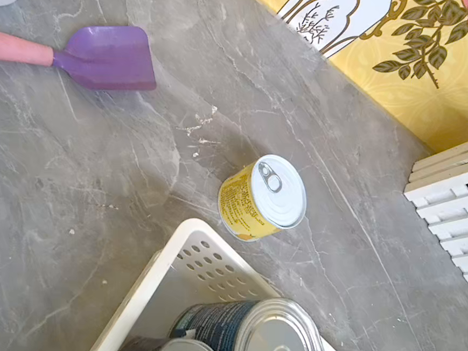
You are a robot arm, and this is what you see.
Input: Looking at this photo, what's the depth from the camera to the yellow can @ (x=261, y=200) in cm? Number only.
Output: 35.9
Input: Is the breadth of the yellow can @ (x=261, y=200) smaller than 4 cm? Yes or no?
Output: No.
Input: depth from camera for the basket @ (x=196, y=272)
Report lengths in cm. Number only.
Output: 34.0
